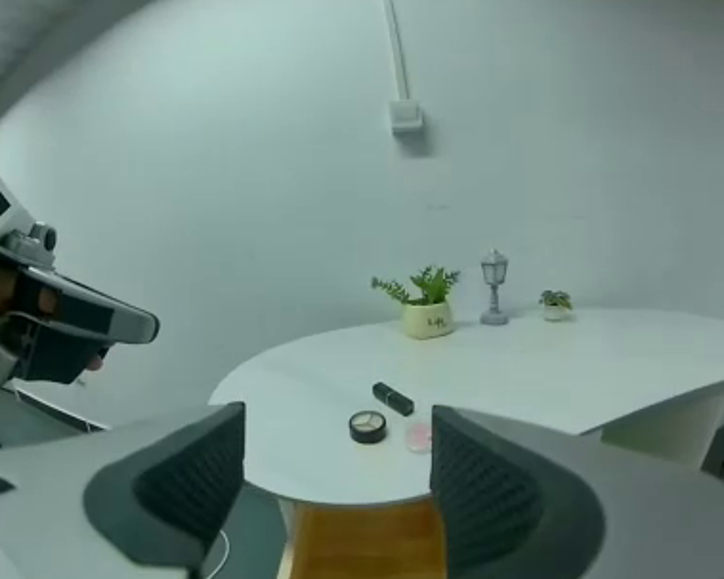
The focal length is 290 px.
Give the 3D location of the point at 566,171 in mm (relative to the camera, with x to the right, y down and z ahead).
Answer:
(633, -349, 756)

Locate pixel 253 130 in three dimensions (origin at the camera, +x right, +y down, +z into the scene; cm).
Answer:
(-35.6, -52.7, 83.6)

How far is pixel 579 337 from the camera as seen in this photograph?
591mm

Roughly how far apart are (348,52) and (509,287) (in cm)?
89.5

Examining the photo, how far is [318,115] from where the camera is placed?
2.649 feet

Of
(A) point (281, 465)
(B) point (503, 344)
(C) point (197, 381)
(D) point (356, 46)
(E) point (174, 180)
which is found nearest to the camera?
(A) point (281, 465)

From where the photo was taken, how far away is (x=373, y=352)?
0.65 meters

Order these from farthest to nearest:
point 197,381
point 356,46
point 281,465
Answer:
point 197,381
point 356,46
point 281,465

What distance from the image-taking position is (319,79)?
2.574 ft

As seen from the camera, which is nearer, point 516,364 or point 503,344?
point 516,364

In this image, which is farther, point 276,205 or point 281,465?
point 276,205

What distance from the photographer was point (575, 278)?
2.647ft

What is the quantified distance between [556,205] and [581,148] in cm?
21.1

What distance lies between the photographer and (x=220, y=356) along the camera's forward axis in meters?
0.99

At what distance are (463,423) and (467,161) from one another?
866mm

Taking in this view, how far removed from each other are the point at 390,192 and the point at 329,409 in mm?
631

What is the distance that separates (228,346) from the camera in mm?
978

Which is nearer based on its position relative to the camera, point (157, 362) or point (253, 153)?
point (253, 153)

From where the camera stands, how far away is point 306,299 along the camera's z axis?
0.91 metres

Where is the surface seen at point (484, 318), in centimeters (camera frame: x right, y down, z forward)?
(33.1, 8.0, 76.4)

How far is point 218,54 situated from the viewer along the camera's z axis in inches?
31.20

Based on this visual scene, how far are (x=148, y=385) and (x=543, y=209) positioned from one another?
65.70 inches

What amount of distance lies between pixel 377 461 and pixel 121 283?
4.175ft
